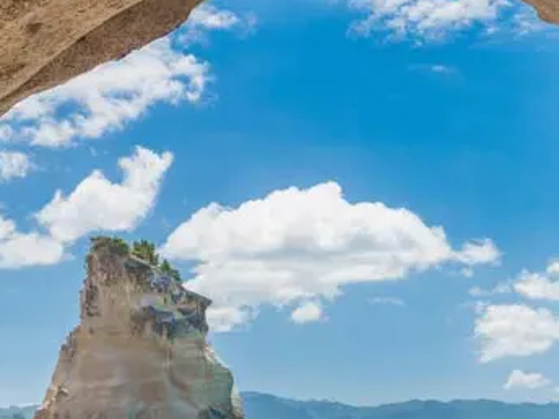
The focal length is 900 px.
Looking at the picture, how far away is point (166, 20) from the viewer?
812cm

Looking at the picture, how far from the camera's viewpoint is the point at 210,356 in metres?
57.1

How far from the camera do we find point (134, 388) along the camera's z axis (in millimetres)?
54340

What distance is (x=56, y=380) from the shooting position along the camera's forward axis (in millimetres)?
57247

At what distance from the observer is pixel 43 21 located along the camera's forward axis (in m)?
6.33

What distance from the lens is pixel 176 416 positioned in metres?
54.7

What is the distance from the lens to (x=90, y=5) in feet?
21.6

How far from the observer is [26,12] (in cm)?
602

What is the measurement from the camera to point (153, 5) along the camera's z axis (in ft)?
25.9
